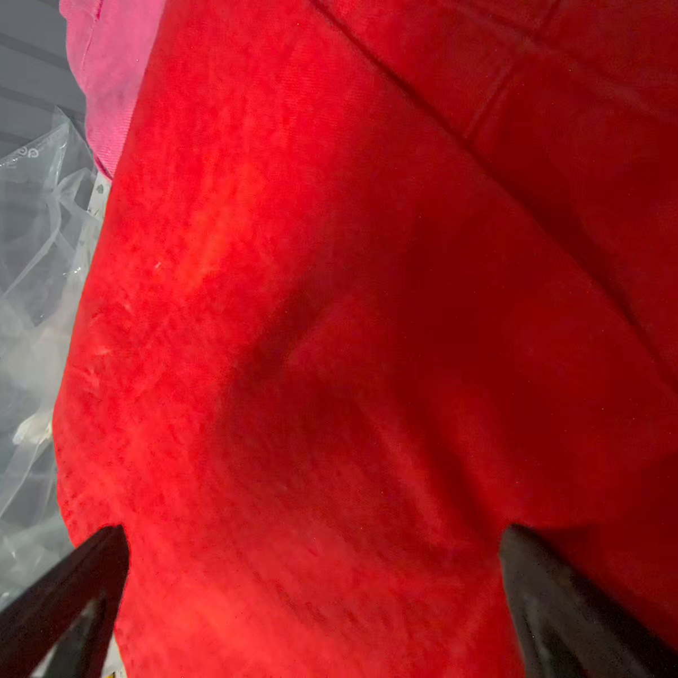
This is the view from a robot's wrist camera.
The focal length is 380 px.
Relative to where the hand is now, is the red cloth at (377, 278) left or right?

Right

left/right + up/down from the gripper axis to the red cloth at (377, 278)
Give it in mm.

Right: 14 millimetres, up: 56 millimetres

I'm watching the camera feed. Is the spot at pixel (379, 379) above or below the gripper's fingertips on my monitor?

Above

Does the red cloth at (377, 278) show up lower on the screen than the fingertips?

No

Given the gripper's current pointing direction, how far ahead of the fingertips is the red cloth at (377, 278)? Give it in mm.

About 33 millimetres

